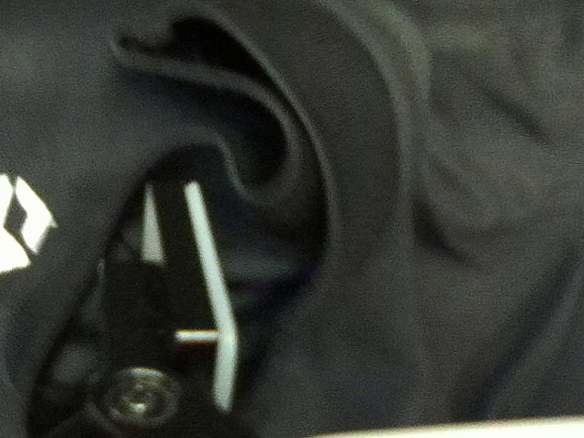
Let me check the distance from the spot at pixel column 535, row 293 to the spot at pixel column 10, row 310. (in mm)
134 mm

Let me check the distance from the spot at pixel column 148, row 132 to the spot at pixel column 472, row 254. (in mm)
90 mm

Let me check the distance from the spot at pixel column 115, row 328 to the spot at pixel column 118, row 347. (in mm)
5 mm

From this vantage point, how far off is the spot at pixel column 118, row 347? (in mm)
115 mm

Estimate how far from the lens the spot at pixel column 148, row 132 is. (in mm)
212 mm

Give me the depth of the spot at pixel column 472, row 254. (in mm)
257 mm

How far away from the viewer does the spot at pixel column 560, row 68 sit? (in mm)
250 mm

